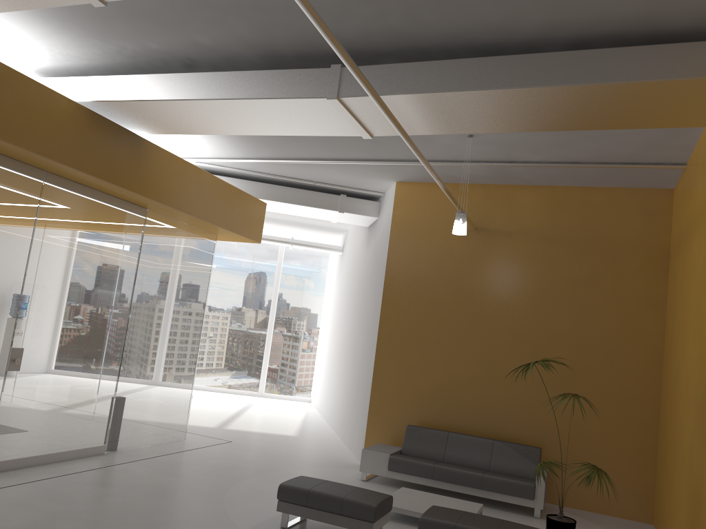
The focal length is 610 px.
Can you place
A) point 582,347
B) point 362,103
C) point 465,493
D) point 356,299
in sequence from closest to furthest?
point 362,103 < point 465,493 < point 582,347 < point 356,299

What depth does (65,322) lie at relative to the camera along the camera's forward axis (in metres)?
7.21

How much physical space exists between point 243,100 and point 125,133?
2040mm

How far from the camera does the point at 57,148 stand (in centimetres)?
631

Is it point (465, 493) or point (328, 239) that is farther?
point (328, 239)

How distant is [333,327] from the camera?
14.9 metres

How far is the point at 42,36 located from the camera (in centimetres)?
621

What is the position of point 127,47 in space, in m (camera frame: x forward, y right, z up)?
(6.20, -2.28, 2.21)

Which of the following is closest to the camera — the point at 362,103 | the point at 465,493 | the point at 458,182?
the point at 362,103

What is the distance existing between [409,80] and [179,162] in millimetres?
4005

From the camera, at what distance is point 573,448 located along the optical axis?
27.5 ft

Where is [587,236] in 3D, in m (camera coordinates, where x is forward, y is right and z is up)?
(8.78, 3.36, 0.40)

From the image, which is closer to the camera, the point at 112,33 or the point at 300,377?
the point at 112,33

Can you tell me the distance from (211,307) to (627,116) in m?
13.6

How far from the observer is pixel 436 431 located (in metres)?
8.71

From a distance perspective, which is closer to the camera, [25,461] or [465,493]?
[25,461]

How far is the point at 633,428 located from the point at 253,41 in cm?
681

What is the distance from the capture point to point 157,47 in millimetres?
6126

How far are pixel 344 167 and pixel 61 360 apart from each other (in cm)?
480

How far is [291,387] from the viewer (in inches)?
679

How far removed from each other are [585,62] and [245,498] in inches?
216

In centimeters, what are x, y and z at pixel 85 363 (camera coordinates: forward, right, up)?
(756, -330, -122)

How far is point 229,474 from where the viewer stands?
7730 millimetres
